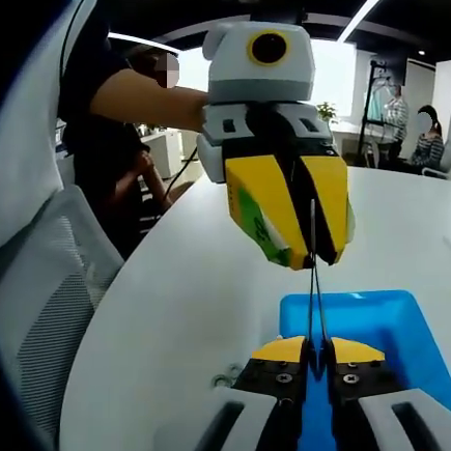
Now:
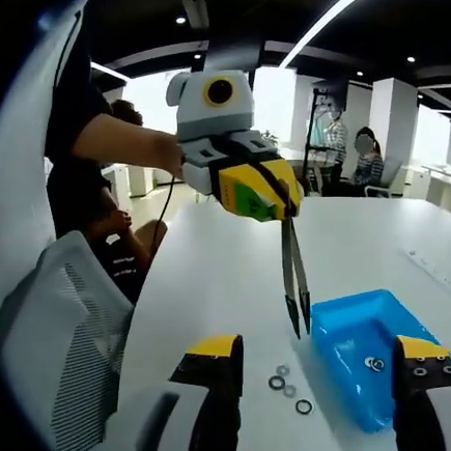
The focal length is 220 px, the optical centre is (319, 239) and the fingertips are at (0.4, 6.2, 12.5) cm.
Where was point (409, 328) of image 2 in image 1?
[425, 349]
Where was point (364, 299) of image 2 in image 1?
[381, 299]
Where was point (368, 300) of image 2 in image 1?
[385, 301]
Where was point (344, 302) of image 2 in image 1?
[357, 298]
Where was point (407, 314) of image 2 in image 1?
[427, 331]
